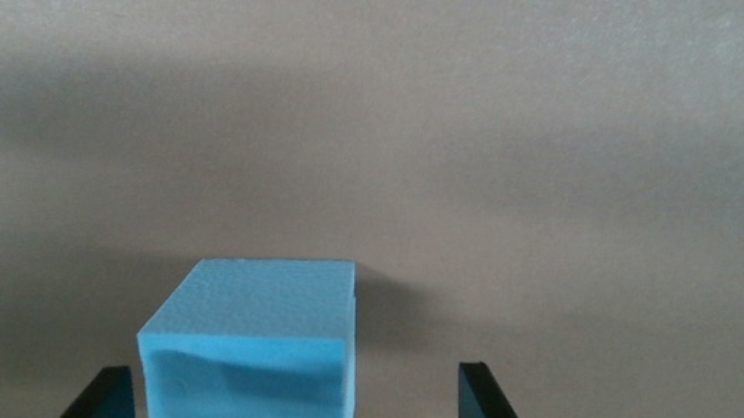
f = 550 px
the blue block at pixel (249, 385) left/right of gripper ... left
